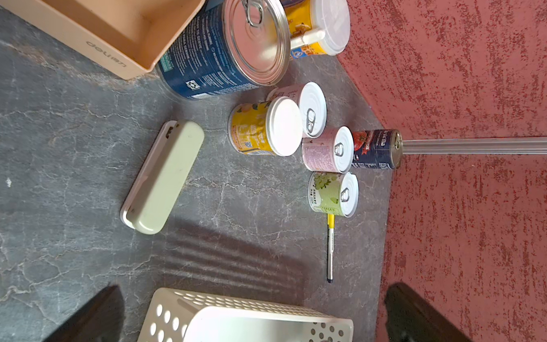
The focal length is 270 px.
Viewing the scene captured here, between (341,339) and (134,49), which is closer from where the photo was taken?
(134,49)

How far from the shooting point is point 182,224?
30.3 centimetres

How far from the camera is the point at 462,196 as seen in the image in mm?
835

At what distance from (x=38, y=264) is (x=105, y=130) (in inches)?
4.28

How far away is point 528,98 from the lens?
61.9 cm

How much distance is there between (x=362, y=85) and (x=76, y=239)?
683mm

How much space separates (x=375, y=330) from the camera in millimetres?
803

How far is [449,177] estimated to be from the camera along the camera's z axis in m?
0.86

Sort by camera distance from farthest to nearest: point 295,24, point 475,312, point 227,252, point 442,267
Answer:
point 442,267 → point 475,312 → point 227,252 → point 295,24

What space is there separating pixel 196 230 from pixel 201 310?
10.6 centimetres

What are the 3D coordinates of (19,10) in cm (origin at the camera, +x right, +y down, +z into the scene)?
(-17.7, -10.5, 16.7)

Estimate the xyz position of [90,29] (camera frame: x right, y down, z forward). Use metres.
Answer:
(-0.154, -0.111, 0.208)

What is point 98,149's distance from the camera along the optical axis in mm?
229

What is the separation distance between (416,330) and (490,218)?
0.89 meters

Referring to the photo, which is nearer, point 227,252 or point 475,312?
point 227,252

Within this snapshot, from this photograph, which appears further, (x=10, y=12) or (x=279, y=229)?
(x=279, y=229)

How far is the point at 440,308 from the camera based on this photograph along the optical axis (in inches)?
31.23

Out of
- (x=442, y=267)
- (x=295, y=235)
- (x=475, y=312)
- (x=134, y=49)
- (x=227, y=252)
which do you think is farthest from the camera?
(x=442, y=267)

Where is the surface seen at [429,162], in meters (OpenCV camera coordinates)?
(0.491, -0.033, 0.910)

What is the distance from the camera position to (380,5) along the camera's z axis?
1.561 ft

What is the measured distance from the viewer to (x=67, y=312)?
221 millimetres

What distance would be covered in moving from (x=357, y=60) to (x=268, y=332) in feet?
1.77

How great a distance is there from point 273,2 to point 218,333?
0.36 meters
